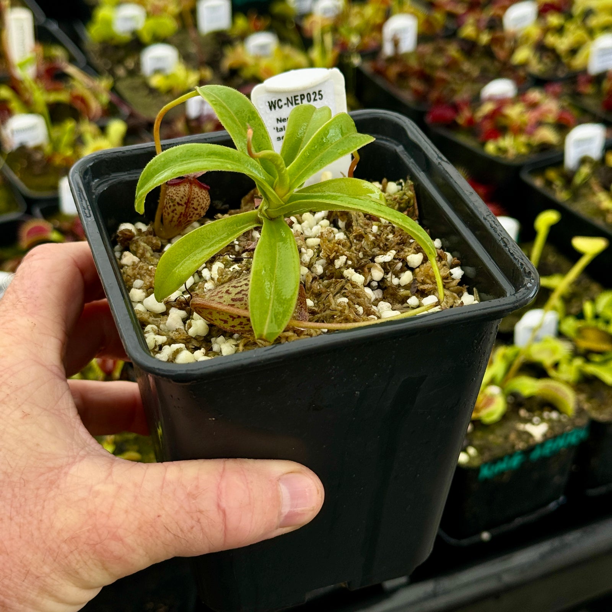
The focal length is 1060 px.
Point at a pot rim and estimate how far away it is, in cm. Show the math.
Position in the image: (319, 341)
Edge pixels: (106, 282), (535, 271)
Apparent span = sqrt((535 - 106)^2 + (282 - 271)^2) = 429 px
Physical span: about 11.9 cm
Distance from the camera = focal length * physical span / apparent span = 1060 * 11.9 / 429 = 29.4 cm
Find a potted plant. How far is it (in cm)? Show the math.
Position in the image: (523, 427)
Edge pixels: (483, 539), (584, 238)
Apparent span = sqrt((584 - 483)^2 + (539 - 238)^2) = 317 px
Physical span: about 14.5 cm
Distance from the camera = focal length * physical span / apparent span = 1060 * 14.5 / 317 = 48.5 cm
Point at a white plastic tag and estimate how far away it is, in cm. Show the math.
Position in the image: (296, 95)
Edge pixels: (268, 79), (350, 156)
Apparent span = sqrt((350 - 268)^2 + (156 - 79)^2) = 112 px
Physical span: about 3.7 cm
Distance from the camera = focal length * physical span / apparent span = 1060 * 3.7 / 112 = 35.0 cm
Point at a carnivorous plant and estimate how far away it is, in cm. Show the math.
Position in the image: (275, 205)
Edge pixels: (140, 212), (378, 188)
Apparent span = sqrt((378 - 140)^2 + (212 - 188)^2) = 239 px
Physical span: about 7.0 cm
Distance from the camera = focal length * physical span / apparent span = 1060 * 7.0 / 239 = 31.0 cm
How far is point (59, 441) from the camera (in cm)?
32.2
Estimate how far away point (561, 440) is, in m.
0.476
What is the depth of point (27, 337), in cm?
34.6
